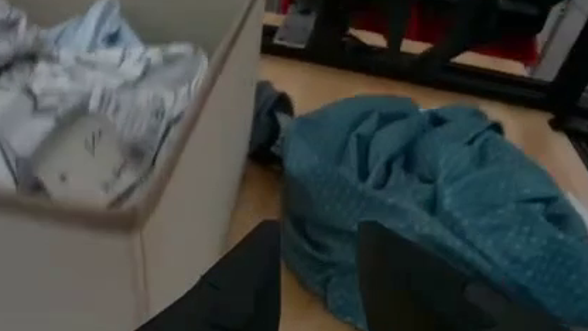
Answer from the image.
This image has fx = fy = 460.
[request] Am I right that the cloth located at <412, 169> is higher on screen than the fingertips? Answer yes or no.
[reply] Yes.
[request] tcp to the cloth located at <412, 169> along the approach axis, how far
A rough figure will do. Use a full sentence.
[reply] Measured along the approach axis, the fingertips are short of the cloth located at <412, 169> by 0.25 m.
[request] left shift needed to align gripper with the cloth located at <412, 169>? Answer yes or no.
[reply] No
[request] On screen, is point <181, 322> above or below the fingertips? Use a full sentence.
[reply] In the photo, point <181, 322> is below the fingertips.
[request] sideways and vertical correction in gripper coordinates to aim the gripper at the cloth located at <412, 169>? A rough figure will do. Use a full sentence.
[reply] To center the cloth located at <412, 169> on the tool axis, the gripper moves 0.10 m to the right and 0.07 m down.
